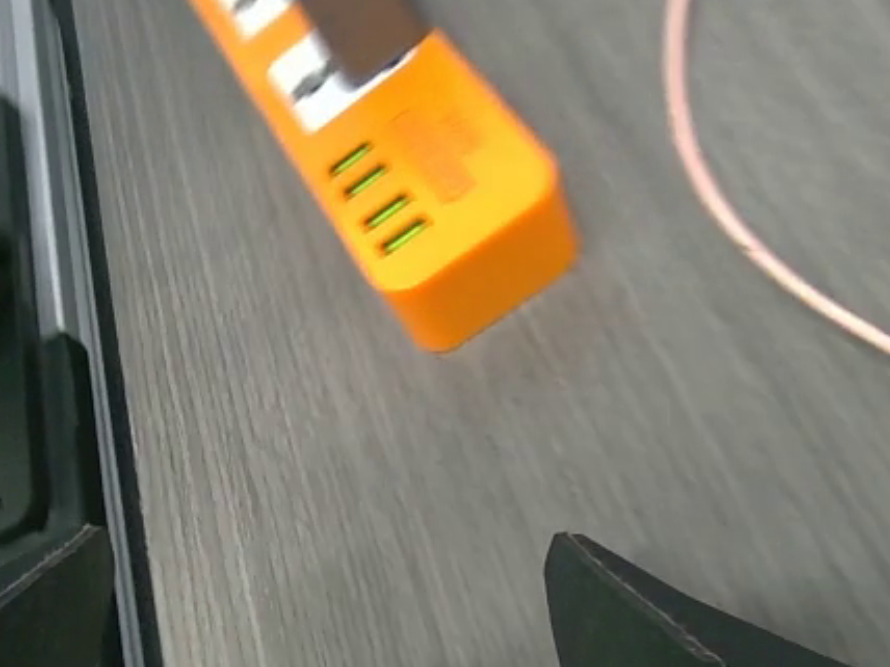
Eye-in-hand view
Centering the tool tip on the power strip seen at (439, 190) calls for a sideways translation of 3 cm to the right.
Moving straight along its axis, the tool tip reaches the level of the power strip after 9 cm.
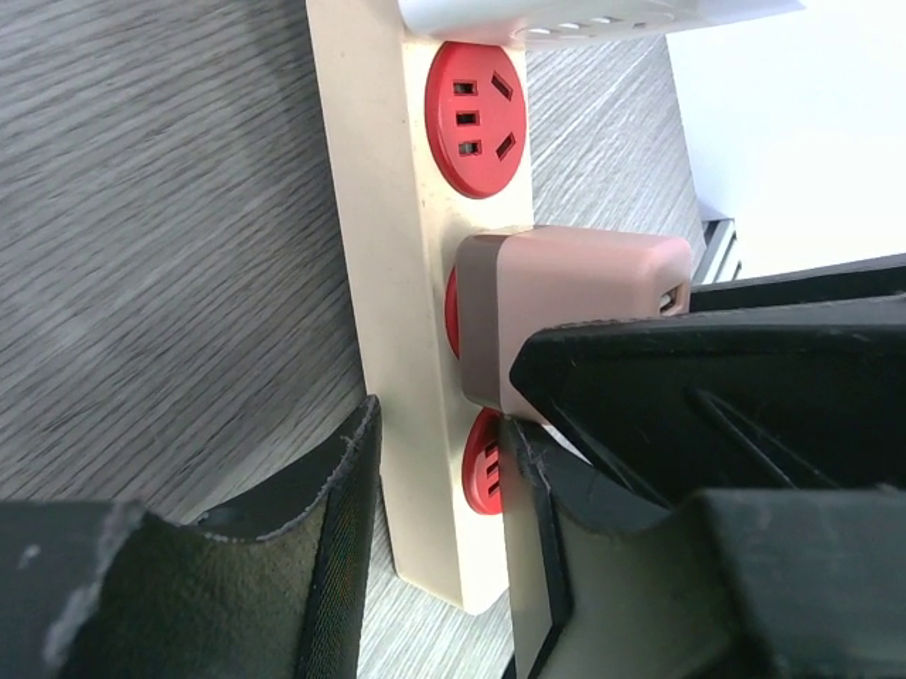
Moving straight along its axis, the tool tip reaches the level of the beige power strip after 2 cm.
